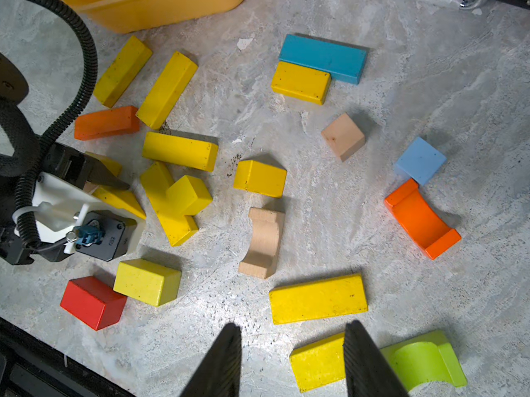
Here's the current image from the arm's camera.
with the longer yellow brick at column 324, row 298 as reference, is the short yellow brick at column 258, row 177 up or down in the image
Up.
To get to the short yellow brick at column 258, row 177, does the bare wooden block at column 258, row 265 need to travel up or down in the frame?
Up.
Based on the image, should the gripper go right or left to steer clear of the bare wooden block at column 258, row 265?
Right.
Compared with the gripper, is the short yellow brick at column 258, row 177 farther left?
Yes.
In what sideways direction, relative to this photo, does the longer yellow brick at column 324, row 298 have to be moved to line up with the gripper?
Left.
